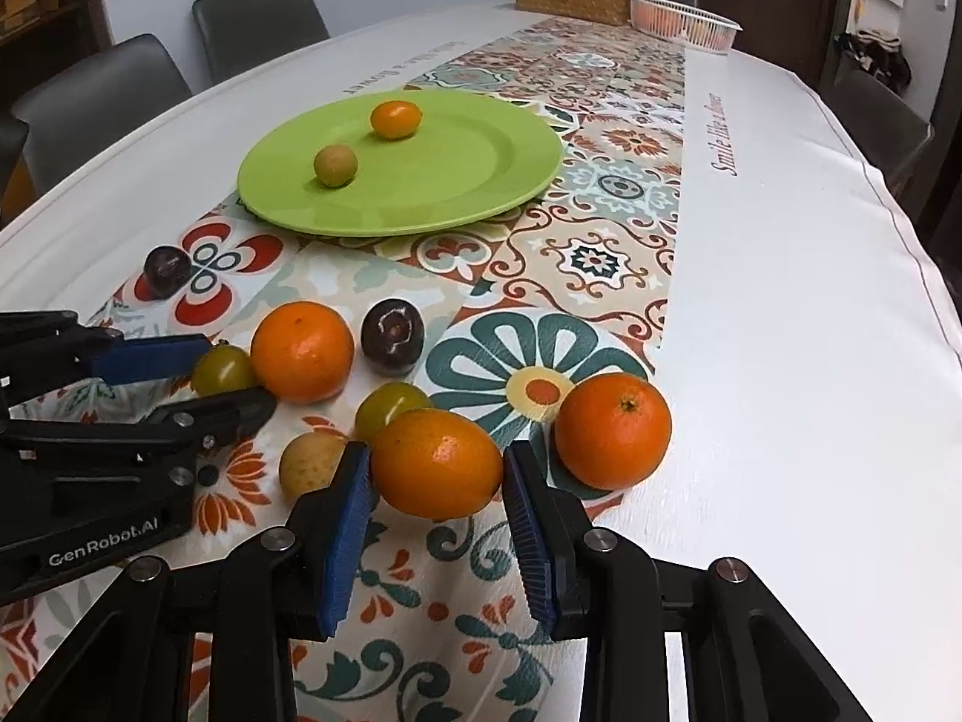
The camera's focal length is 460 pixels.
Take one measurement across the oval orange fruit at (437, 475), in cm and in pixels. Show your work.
True size ≈ 3.1 cm
Opposite edges: (433, 407), (441, 521)
Size in the image = √((441 − 433)² + (521 − 407)²) = 114 px
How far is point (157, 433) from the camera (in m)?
0.113
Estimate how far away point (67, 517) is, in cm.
7.1
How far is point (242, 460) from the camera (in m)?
0.160
